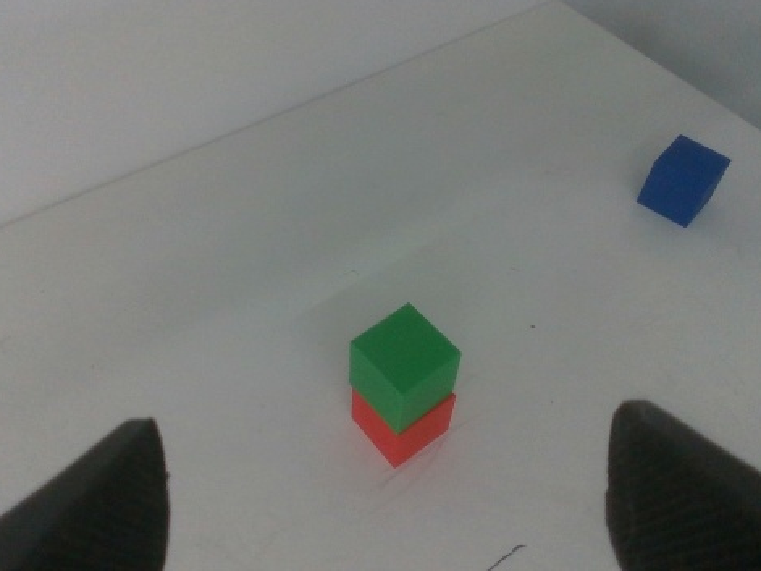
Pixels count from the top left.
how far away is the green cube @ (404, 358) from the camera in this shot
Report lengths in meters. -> 0.447 m
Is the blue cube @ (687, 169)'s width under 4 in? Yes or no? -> yes
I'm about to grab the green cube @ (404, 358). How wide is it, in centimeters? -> 6.7 cm
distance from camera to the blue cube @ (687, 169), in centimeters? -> 62.9 cm
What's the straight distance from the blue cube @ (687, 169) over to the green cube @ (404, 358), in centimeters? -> 34.1 cm
